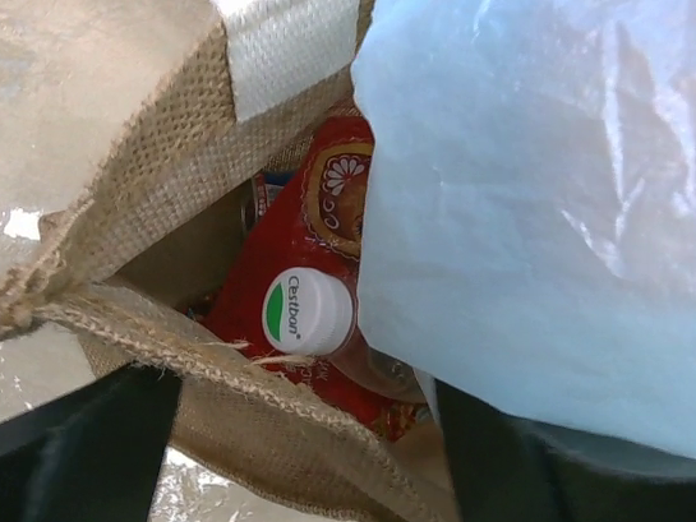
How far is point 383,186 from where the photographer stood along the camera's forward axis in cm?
10.5

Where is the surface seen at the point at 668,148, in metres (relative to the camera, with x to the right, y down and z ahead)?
(0.051, -0.018, 0.081)

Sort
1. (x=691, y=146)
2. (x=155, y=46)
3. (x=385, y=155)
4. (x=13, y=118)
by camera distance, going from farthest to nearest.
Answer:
(x=155, y=46), (x=13, y=118), (x=385, y=155), (x=691, y=146)

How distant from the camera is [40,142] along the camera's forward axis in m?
0.31

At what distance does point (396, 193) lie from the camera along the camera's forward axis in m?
0.10

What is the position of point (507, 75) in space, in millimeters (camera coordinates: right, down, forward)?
(29, -33, 92)

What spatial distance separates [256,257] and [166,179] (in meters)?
0.17

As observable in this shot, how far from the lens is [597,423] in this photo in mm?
84

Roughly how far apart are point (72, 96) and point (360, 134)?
0.648 feet

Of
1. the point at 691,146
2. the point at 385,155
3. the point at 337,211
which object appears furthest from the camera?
the point at 337,211

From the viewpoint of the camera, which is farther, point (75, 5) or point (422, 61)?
point (75, 5)

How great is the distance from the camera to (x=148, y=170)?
104mm

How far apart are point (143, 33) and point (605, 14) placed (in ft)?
1.12

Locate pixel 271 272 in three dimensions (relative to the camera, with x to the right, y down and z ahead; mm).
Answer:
(-42, 6, 274)

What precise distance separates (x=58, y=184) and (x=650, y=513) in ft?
1.16

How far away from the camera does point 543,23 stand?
3.55 inches

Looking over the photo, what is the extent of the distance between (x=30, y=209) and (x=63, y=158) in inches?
1.53

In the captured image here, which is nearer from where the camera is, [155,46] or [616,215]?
[616,215]

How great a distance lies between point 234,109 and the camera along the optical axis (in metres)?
0.12

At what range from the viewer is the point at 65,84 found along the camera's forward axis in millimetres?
323

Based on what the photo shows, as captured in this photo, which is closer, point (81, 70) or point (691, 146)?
point (691, 146)

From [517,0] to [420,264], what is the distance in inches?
2.02

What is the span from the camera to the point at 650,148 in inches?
3.23
